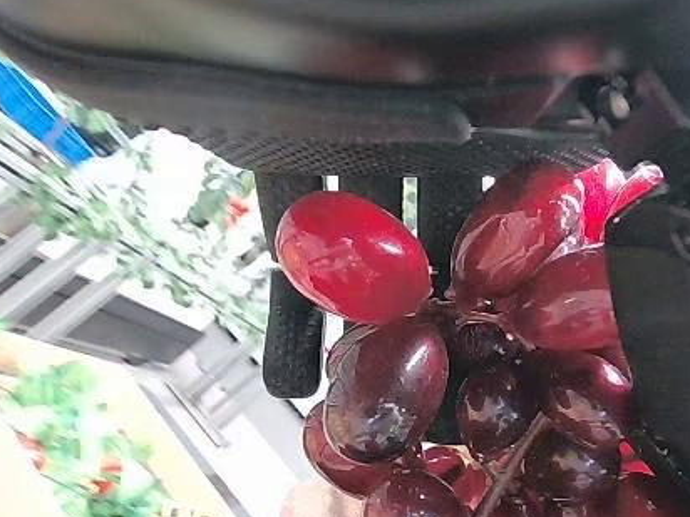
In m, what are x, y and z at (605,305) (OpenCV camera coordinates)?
(0.045, 0.008, 0.082)

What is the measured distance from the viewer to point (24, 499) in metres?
0.49

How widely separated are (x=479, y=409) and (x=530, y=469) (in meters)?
0.01

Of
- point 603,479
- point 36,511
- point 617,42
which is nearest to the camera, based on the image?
point 617,42

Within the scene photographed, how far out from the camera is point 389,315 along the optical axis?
0.323ft

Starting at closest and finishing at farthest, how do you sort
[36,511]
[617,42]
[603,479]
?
[617,42], [603,479], [36,511]

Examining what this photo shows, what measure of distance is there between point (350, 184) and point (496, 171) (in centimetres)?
3.1

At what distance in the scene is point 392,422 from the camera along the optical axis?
89mm

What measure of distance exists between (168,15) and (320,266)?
0.05 meters

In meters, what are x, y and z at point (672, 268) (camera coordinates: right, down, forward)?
(0.040, 0.001, 0.059)

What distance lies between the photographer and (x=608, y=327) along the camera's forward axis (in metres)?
0.08

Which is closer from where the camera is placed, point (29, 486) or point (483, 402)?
point (483, 402)

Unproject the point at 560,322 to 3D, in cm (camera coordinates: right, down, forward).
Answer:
(3.8, 1.1, 8.6)

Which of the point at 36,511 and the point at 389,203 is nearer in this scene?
the point at 389,203

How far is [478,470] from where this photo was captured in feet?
0.36

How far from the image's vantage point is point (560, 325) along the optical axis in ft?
0.28

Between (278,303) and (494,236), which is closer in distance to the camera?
(494,236)

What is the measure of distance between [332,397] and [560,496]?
4.8cm

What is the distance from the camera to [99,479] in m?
0.61

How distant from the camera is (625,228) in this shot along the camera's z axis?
0.06 m

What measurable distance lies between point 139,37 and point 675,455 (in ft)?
0.30

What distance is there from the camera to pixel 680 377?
0.212ft

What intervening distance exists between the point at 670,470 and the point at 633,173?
0.07 meters
